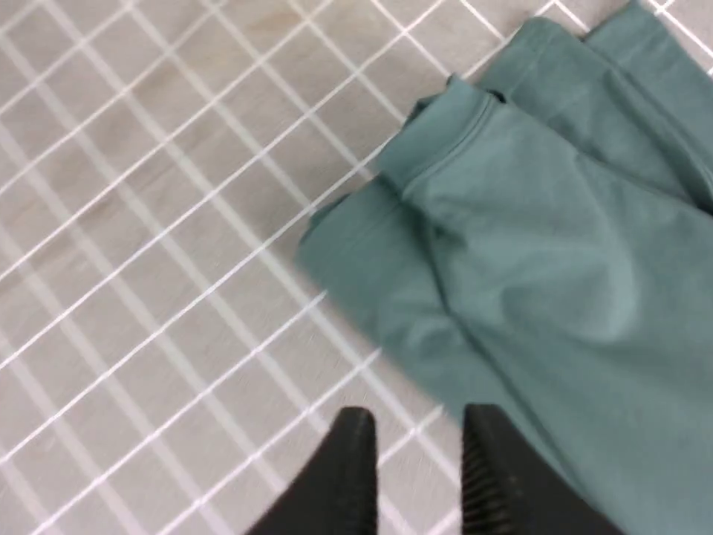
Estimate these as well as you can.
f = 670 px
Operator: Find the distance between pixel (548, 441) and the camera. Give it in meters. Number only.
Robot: 0.363
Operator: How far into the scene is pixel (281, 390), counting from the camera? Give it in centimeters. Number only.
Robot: 41.5
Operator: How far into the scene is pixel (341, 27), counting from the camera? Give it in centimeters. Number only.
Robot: 46.7
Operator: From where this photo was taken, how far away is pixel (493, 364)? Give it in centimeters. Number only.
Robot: 38.0
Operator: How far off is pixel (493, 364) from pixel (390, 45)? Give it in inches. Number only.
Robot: 8.9
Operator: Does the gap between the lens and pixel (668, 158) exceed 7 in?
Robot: Yes.
